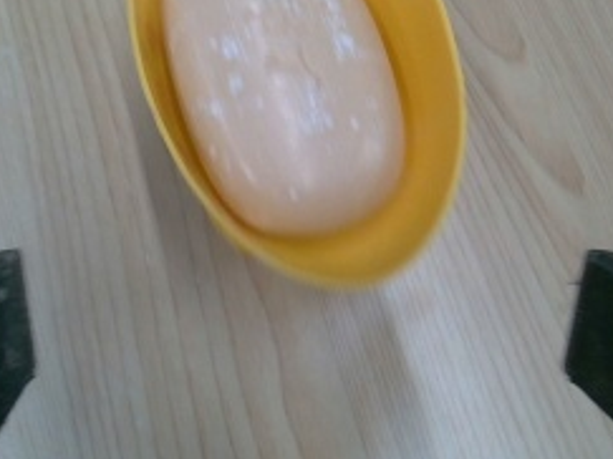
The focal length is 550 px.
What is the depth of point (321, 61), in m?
0.15
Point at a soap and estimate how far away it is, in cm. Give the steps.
Location: (276, 46)
Opposite edges: (185, 110), (385, 49)
Size in pixels = √((385 - 185)² + (110 - 49)²) = 209 px
Actual size ≈ 5.9 cm
Depth = focal length · actual size / size in pixels = 550 · 5.9 / 209 = 15.5 cm
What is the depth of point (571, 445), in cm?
16.3
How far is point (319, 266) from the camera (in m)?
0.14
